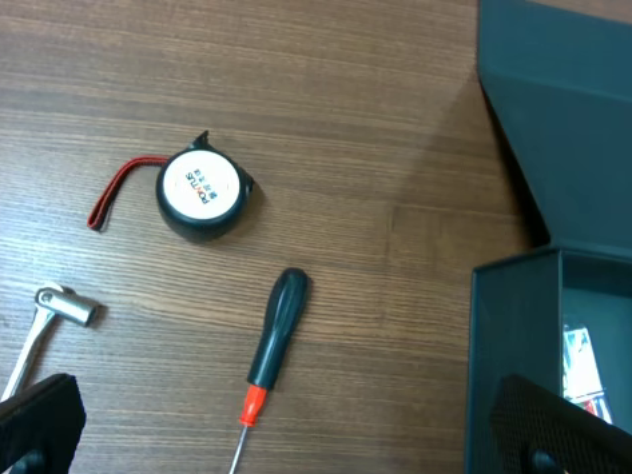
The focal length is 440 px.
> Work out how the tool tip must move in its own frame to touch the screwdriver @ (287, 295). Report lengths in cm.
left 0.1; down 7.6; forward 15.6
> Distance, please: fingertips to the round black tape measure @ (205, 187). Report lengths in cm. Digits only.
18.1
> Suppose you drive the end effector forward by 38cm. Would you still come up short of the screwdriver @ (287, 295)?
No
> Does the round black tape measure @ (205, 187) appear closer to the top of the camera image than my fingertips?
Yes
